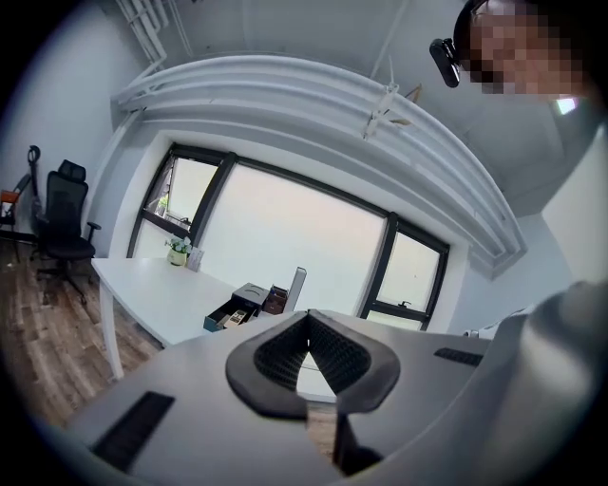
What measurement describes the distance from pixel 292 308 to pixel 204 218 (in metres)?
1.076

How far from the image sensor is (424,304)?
1280mm

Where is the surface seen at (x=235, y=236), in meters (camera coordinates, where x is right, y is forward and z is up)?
(-0.624, 1.192, 0.049)

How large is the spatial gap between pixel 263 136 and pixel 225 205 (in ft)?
2.260

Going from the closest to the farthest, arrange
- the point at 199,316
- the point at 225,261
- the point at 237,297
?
the point at 199,316, the point at 237,297, the point at 225,261

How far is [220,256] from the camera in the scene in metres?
1.168

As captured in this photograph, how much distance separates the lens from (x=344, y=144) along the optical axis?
970mm

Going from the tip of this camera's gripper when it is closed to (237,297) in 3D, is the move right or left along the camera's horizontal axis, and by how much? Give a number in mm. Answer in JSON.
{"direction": "left", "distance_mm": 317}

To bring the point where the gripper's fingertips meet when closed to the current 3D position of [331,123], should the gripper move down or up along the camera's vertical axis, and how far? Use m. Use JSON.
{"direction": "up", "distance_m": 0.859}

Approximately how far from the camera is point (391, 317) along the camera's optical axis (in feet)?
4.058

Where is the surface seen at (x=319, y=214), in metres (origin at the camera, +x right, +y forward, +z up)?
(0.124, 1.264, 0.245)

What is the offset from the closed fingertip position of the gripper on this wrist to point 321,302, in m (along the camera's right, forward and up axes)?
(0.131, 1.098, -0.478)

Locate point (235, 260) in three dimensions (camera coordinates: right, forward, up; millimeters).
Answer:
(-618, 1177, -160)

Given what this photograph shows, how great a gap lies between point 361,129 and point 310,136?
39.8cm

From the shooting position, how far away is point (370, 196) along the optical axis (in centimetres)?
113.6

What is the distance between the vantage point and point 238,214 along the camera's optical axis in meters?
1.209

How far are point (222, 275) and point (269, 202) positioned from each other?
778mm

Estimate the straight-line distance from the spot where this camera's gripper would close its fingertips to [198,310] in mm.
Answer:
579

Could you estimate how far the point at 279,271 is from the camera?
119.9cm

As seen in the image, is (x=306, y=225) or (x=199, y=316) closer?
(x=199, y=316)

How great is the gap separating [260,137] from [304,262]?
3.544ft

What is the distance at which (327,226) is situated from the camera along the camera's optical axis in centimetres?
126.1

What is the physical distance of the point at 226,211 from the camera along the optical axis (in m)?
1.202

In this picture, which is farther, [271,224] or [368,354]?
[271,224]

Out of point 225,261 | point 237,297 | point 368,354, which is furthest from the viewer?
point 225,261

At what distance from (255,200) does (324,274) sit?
0.907m

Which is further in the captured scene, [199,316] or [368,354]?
[199,316]
